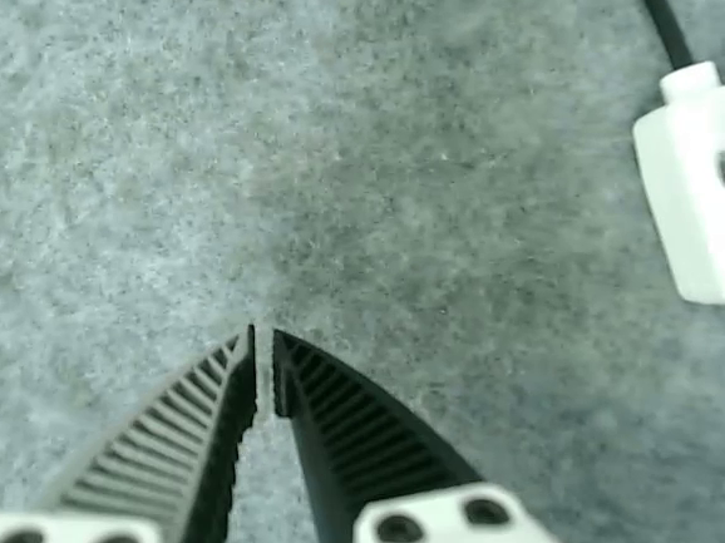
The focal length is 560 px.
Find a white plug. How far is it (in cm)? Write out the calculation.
Position in the image: (681, 137)
Edge pixels: (679, 70), (679, 291)
Span in the image = 291 - 70 = 221 px
Actual span ≈ 5.5 cm
Depth = focal length * actual span / span in the image = 560 * 5.5 / 221 = 13.9 cm
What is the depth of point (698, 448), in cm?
14.5
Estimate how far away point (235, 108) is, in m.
0.156
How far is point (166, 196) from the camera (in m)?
0.156
